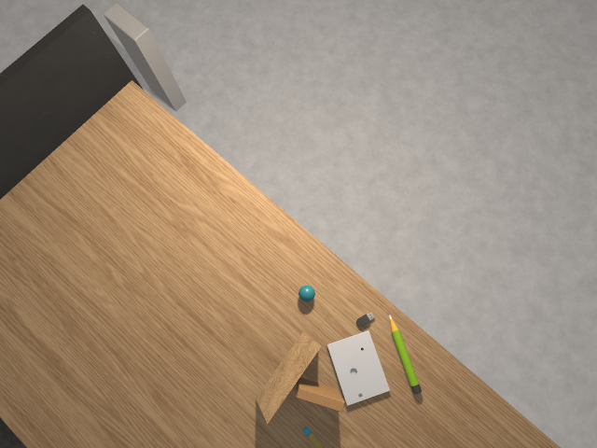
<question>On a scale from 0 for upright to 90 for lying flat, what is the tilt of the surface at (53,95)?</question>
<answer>approx. 0°</answer>
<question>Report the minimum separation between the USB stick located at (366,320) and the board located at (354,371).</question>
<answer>approx. 0.01 metres</answer>
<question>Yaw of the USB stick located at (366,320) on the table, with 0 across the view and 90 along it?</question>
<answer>approx. 30°</answer>
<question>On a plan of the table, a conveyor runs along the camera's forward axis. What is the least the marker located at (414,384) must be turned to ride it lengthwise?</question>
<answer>approx. 18°</answer>
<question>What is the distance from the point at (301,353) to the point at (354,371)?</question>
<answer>approx. 0.12 metres</answer>
